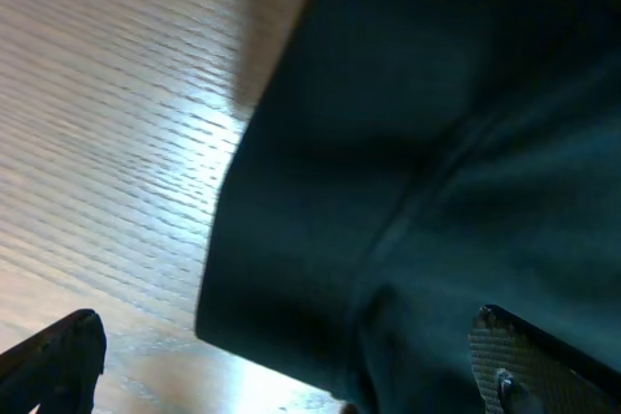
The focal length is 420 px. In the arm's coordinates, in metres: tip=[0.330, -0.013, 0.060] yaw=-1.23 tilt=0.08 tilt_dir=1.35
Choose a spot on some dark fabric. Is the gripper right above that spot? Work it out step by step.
Dark fabric: pixel (464, 172)
Going straight down, the gripper lands at: (297, 195)
Error right in the image ~ 0.059 m
Error up in the image ~ 0.012 m
Image right, in the arm's axes = (cos(yaw), sin(yaw)) = (cos(-1.23), sin(-1.23)) = (0.334, -0.942)
Image up, in the arm's axes = (-sin(yaw), cos(yaw)) = (0.942, 0.334)
Move = error right * image right + error up * image up = 0.059 * (0.334, -0.942) + 0.012 * (0.942, 0.334) = (0.031, -0.052) m
New position = tip + move = (0.330, -0.013) + (0.031, -0.052) = (0.361, -0.065) m
Length of the move = sqrt(0.031**2 + (-0.052)**2) = 0.061 m
Lined up (within 0.02 m)? 0.061 >= 0.02, so no
